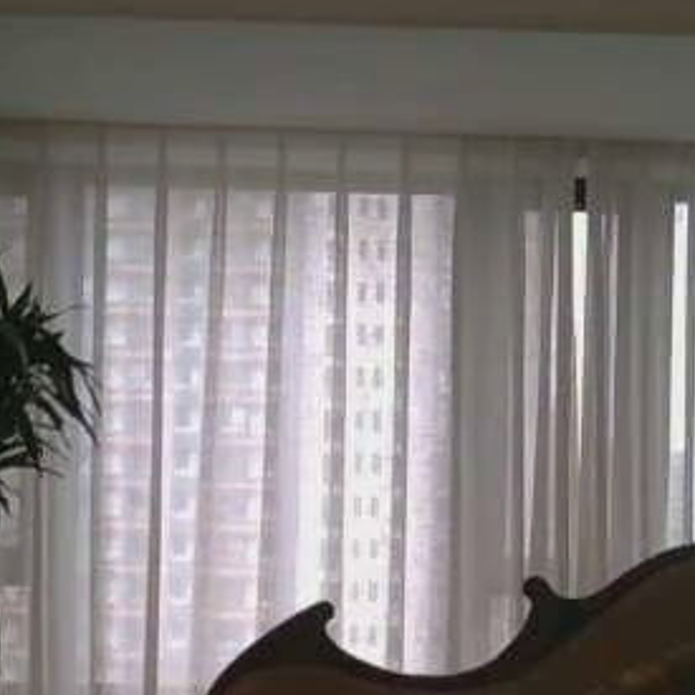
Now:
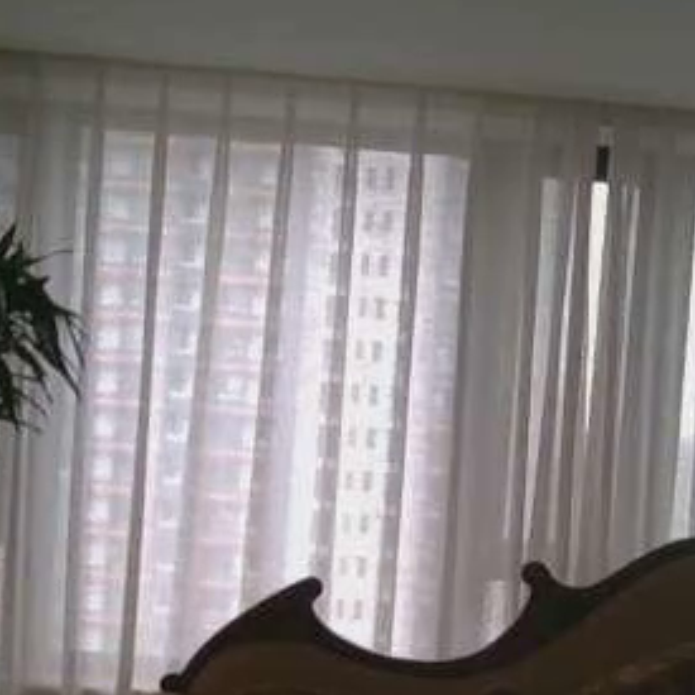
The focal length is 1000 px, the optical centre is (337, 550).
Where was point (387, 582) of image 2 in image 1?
[397, 603]
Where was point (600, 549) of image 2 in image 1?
[598, 561]
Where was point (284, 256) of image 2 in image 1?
[282, 292]
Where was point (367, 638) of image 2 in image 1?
[380, 657]
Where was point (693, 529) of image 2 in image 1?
[687, 538]
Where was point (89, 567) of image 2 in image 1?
[109, 603]
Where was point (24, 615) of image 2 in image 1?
[50, 651]
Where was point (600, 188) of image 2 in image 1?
[580, 217]
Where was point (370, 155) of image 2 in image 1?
[359, 197]
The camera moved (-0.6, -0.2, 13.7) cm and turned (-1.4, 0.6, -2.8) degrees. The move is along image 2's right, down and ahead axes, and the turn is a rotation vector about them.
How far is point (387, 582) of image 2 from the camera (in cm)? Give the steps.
In image 1: (397, 603)
Lens distortion: small
With the camera's turn undone = (397, 603) rotated by (1.4, -0.6, 2.8) degrees = (384, 581)
Shift in x = 384 - 387 = -3 px, too small to triangulate
Depth ≈ 300.7 cm
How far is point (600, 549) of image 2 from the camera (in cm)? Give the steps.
In image 1: (598, 561)
Lens distortion: small
With the camera's turn undone = (598, 561) rotated by (1.4, -0.6, 2.8) degrees = (587, 549)
Shift in x = 587 - 600 = -13 px
Pixels from centre = 587 - 337 = 250 px
Depth = (focal length × move right - pixels from centre × move ahead) / shift = (1000 × (-0.6) - 250 × 13.7) / (-13) = (-600 - 3425) / (-13) = -4025 / (-13) = 309.6 cm
